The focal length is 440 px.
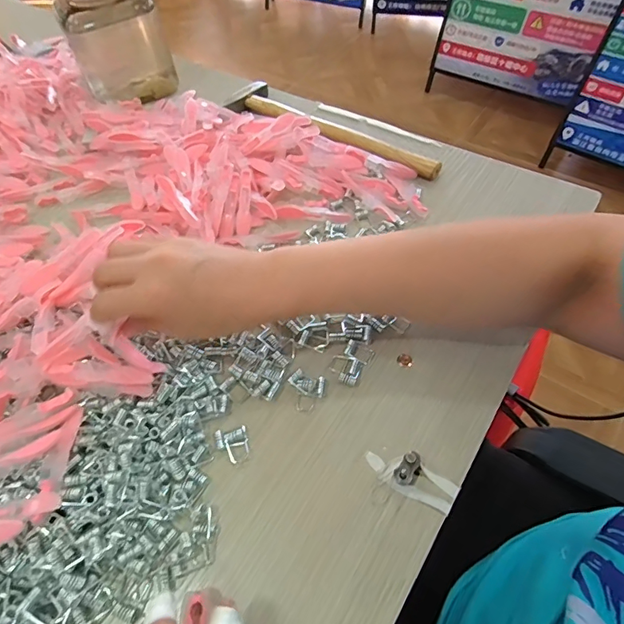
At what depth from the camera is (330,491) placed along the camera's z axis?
29.5 centimetres

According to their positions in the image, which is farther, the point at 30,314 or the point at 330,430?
the point at 30,314

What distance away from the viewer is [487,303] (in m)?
0.302

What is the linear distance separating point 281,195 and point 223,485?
0.920 feet

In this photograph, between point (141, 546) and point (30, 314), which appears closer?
point (141, 546)

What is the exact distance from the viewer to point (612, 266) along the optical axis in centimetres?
26.4

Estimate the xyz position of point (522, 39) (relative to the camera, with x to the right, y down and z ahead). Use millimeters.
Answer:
(739, -959, 1528)

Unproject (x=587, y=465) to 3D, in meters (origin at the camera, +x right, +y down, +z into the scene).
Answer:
(0.251, 0.140, 0.398)

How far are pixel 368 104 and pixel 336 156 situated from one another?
4.604ft

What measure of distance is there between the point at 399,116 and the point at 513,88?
0.423 metres

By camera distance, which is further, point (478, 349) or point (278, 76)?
point (278, 76)

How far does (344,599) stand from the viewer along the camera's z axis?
262 millimetres

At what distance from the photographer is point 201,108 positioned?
0.504m

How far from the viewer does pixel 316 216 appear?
1.389 feet

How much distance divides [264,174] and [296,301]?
0.207m

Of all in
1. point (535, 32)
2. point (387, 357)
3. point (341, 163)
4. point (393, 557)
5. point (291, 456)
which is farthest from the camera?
point (535, 32)

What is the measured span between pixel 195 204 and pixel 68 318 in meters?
0.151

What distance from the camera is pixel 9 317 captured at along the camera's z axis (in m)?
0.338

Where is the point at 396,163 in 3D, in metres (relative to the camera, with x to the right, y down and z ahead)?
(0.086, -0.152, 0.443)

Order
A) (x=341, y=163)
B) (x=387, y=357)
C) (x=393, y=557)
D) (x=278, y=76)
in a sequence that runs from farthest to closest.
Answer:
(x=278, y=76) > (x=341, y=163) > (x=387, y=357) > (x=393, y=557)

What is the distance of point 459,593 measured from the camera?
34.1cm

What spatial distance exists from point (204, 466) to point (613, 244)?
30.4cm

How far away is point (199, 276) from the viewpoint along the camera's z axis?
0.925 ft
